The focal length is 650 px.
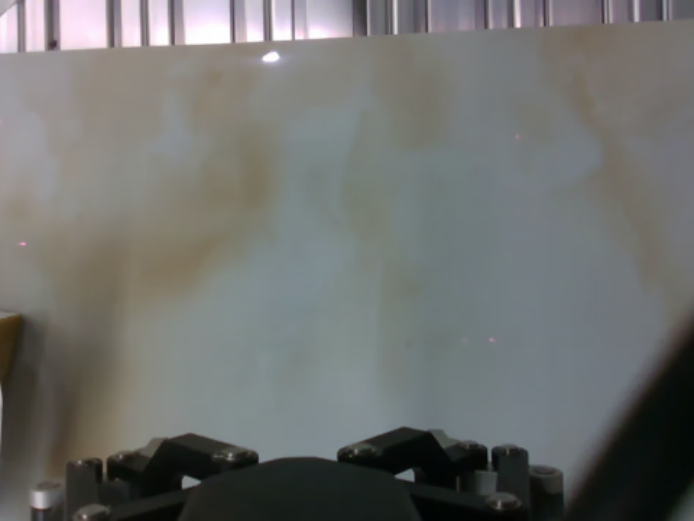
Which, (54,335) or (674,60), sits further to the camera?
(674,60)

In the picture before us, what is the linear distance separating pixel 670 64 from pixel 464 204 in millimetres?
162

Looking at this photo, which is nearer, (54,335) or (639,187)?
(54,335)

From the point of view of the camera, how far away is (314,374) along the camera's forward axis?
424mm

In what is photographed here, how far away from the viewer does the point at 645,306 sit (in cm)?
43.9

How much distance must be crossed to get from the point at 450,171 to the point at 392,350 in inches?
4.83

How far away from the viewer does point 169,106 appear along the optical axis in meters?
0.417

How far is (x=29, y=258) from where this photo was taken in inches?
16.17

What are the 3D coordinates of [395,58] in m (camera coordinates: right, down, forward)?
(0.031, -0.131, 0.427)

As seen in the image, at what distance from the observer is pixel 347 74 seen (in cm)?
42.5

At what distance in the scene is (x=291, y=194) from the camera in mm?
423

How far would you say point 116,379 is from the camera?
415 mm

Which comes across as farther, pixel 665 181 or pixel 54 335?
pixel 665 181

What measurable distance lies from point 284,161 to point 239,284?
0.279ft

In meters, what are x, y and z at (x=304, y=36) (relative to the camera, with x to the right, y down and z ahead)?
(-0.028, -0.146, 0.424)

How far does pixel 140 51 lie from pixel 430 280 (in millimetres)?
239

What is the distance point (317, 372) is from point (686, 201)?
264 mm

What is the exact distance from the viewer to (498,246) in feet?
1.418

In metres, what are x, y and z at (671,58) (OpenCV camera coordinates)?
(0.211, -0.132, 0.440)

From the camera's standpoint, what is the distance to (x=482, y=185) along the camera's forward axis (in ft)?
1.415

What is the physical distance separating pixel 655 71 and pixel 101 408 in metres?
0.420
